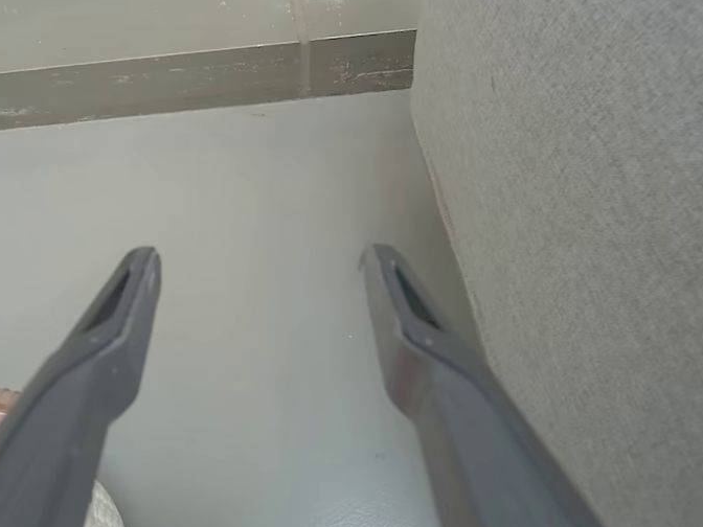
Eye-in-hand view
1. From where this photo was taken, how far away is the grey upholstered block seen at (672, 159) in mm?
164 millimetres, roughly.
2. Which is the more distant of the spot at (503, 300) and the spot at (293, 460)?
That would be the spot at (293, 460).
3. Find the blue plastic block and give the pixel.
I'd need a view that shows the blue plastic block, and this one doesn't.
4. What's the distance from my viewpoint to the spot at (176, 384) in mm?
Looks like 382 millimetres.
